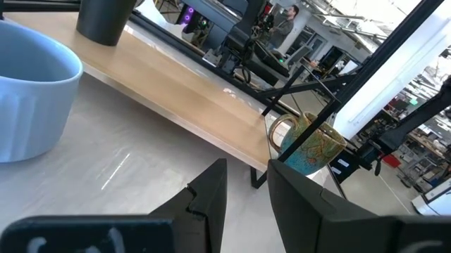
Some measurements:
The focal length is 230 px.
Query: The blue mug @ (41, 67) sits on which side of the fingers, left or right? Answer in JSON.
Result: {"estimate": "left"}
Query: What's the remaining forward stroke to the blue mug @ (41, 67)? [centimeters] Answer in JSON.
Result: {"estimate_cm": 12.4}
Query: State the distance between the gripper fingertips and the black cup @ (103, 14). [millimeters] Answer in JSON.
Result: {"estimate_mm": 353}
